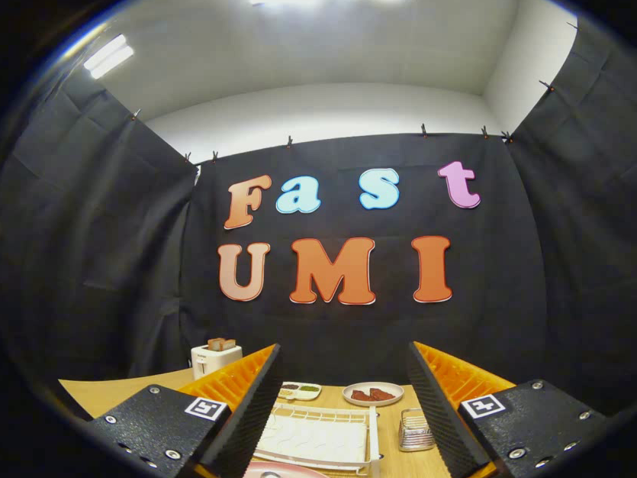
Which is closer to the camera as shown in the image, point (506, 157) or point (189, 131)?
point (506, 157)

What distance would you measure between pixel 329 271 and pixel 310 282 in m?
0.088

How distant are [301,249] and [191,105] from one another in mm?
2463

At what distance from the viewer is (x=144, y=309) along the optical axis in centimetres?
89.0

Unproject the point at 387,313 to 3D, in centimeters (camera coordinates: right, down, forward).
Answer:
(25.0, 31.4, 85.4)

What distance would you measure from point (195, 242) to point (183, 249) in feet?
0.291

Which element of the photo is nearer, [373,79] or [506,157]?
[506,157]

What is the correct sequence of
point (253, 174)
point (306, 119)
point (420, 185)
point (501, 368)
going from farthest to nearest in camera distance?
point (306, 119), point (253, 174), point (420, 185), point (501, 368)

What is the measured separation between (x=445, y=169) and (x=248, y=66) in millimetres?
2063

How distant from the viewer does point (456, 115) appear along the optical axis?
1488 millimetres

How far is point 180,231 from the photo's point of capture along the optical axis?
119.2cm

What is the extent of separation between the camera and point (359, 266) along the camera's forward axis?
0.947 meters

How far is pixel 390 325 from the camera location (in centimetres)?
83.4

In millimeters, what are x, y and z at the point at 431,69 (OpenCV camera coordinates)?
(949, -1782, 1567)

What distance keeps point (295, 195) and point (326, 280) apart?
49.6cm

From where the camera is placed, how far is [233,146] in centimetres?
162.7

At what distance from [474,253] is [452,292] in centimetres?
20.2

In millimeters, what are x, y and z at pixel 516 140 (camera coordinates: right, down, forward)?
(1061, -644, 947)

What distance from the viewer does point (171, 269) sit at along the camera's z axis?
1092mm

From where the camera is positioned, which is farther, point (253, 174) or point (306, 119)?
point (306, 119)

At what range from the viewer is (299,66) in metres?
1.736

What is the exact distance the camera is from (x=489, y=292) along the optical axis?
0.779 meters

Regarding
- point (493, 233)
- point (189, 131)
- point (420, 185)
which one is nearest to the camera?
point (493, 233)
